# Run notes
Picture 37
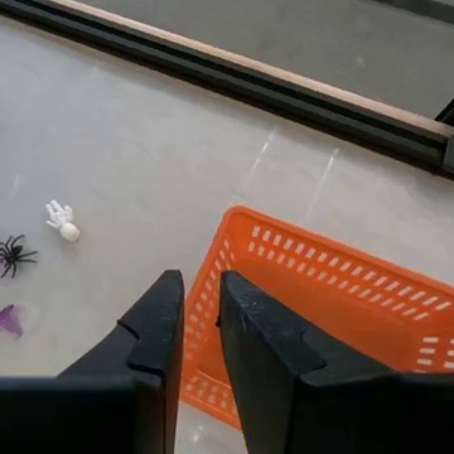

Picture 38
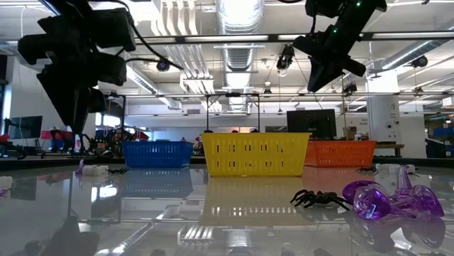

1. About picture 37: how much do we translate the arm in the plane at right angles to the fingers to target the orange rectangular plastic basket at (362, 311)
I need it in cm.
right 11.5, down 9.2
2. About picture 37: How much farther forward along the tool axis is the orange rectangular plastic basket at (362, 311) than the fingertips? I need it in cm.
13.7
